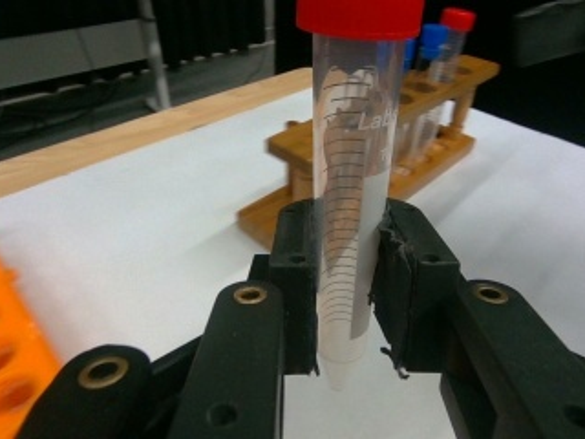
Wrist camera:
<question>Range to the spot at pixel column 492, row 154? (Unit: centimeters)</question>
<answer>38.5</answer>
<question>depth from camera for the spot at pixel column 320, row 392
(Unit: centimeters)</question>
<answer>19.6</answer>
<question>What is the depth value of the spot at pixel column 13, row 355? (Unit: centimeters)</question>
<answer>15.8</answer>
